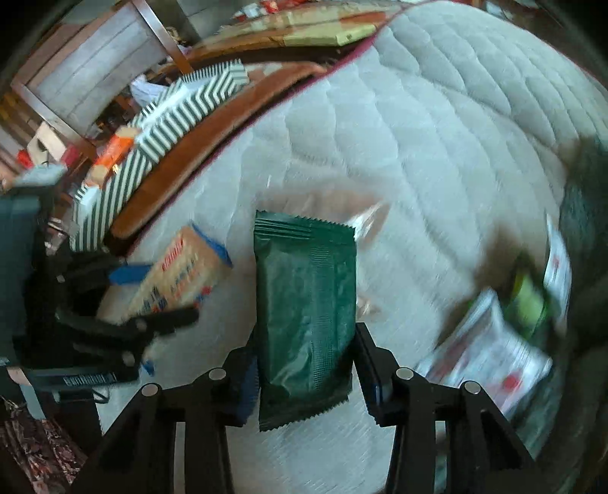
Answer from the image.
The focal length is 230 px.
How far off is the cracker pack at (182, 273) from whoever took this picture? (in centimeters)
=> 15.6 centimetres.
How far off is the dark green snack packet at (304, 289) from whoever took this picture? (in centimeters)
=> 9.5 centimetres.
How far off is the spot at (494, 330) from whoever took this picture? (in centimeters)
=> 9.7 centimetres.
